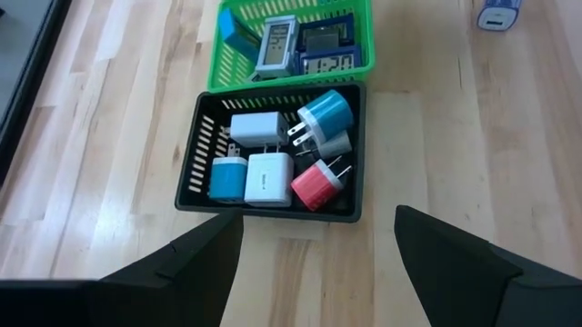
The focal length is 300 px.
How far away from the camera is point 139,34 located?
41.6 centimetres

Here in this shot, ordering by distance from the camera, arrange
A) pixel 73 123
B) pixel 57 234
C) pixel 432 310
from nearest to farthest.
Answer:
1. pixel 432 310
2. pixel 57 234
3. pixel 73 123

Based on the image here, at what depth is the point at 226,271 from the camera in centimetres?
8.9

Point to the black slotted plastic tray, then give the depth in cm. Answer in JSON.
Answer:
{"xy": [196, 155], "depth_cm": 26.9}

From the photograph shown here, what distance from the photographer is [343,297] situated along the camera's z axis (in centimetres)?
23.9

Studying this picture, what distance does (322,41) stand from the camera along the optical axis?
283 mm

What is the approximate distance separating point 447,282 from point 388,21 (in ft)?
0.98

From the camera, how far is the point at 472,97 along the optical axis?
0.26m

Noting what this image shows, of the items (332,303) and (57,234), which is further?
(57,234)

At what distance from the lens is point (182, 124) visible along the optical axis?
343 mm

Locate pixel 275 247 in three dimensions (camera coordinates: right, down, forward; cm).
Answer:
(-1.7, 7.4, 26.8)

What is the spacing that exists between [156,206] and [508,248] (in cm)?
32.5

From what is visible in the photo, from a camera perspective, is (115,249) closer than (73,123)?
Yes

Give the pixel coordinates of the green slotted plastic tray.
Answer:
(358, 36)

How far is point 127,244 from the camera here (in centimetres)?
31.4

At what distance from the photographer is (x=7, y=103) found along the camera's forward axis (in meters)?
0.43

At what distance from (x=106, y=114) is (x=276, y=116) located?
0.859ft

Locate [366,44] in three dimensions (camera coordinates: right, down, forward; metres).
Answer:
(0.062, -0.104, 0.250)

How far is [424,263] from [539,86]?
250 millimetres
